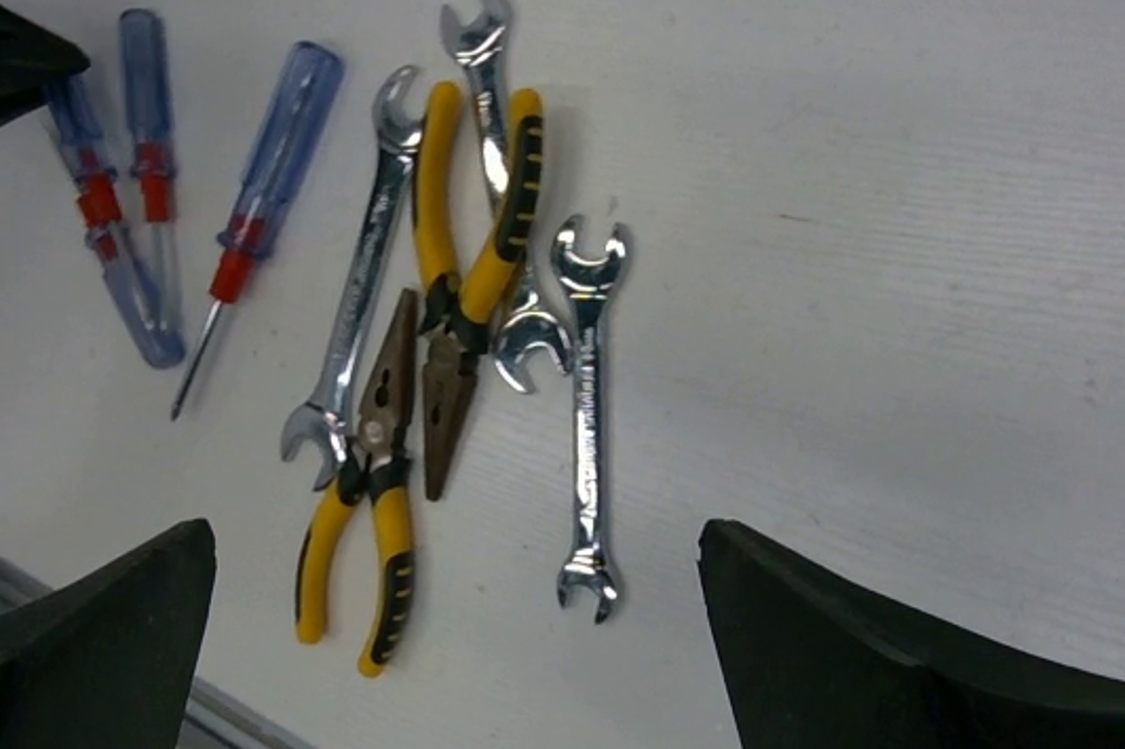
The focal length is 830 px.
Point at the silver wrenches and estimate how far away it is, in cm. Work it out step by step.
Position in the image: (585, 406)
Opposite edges: (589, 258), (589, 589)
Span in the image = 589 - 258 = 331 px
Actual span: about 12.3 cm
Distance from the camera = focal length * actual span / span in the image = 830 * 12.3 / 331 = 30.8 cm
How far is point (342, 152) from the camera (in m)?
0.36
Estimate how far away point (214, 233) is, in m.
0.40
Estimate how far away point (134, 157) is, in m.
0.41
